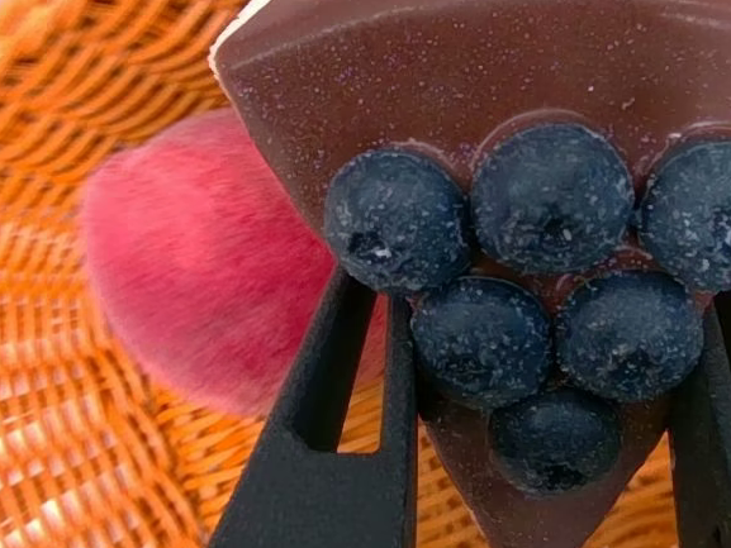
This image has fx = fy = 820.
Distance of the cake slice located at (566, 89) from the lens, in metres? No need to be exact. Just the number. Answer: 0.07
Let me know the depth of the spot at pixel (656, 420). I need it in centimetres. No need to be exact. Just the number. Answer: 9
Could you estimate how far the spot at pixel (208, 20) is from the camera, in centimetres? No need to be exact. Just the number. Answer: 19
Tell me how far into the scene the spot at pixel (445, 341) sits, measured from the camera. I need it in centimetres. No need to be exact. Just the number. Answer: 8
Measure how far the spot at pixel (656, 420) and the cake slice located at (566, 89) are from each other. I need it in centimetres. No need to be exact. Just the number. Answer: 4
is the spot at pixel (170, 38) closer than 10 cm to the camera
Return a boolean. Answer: False
